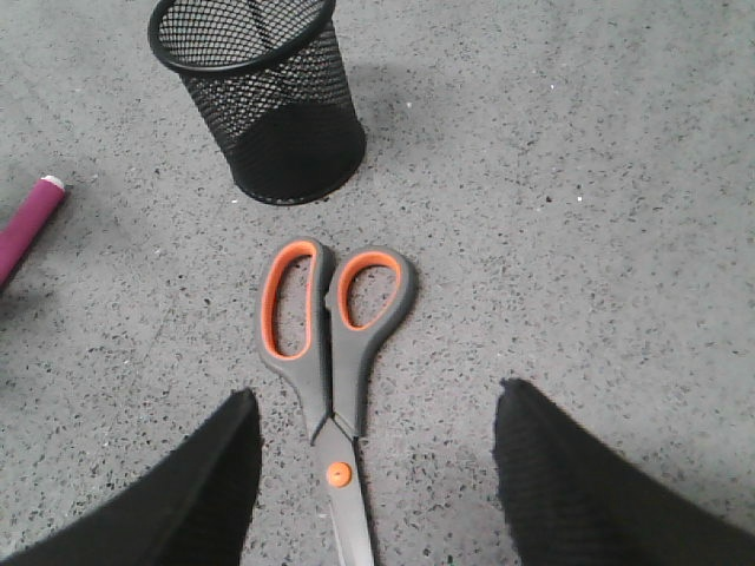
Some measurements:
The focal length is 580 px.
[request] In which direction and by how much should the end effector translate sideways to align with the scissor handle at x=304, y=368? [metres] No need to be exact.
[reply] 0.03 to the left
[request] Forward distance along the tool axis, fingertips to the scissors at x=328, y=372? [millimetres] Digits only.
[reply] 127
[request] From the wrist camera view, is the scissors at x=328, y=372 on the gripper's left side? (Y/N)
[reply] Y
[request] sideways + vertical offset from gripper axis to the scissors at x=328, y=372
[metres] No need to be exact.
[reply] 0.02 to the left; 0.06 down
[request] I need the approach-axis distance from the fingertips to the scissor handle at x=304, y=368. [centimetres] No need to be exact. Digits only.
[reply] 13
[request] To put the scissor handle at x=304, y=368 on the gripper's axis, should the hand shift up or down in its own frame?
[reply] down
